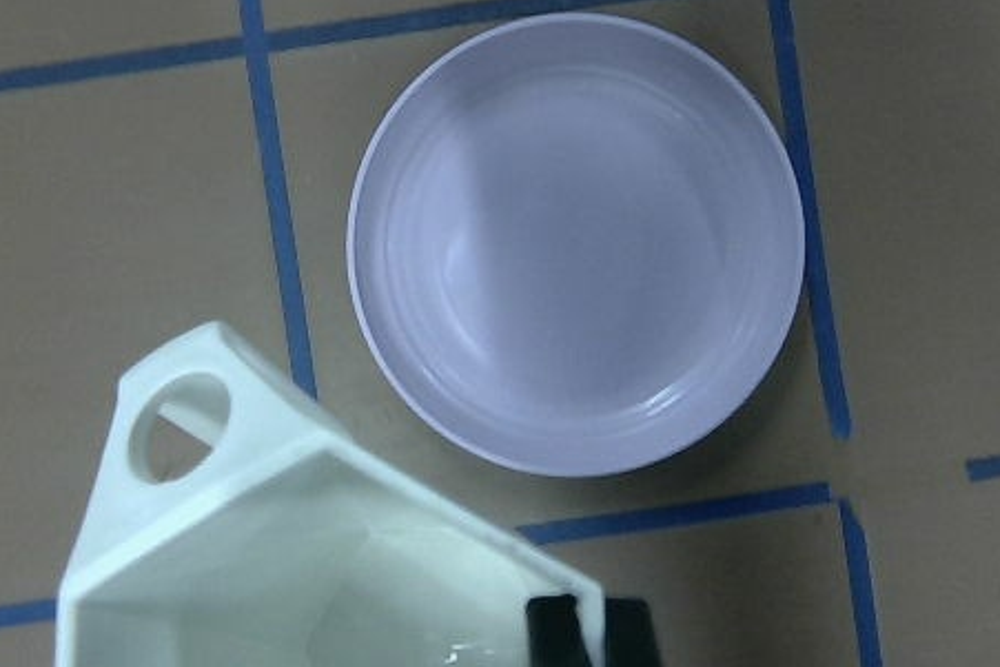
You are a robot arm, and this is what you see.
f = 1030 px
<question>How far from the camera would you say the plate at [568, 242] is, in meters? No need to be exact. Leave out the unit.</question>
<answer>0.47</answer>
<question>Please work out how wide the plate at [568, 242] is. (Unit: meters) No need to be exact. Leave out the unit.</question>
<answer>0.20</answer>
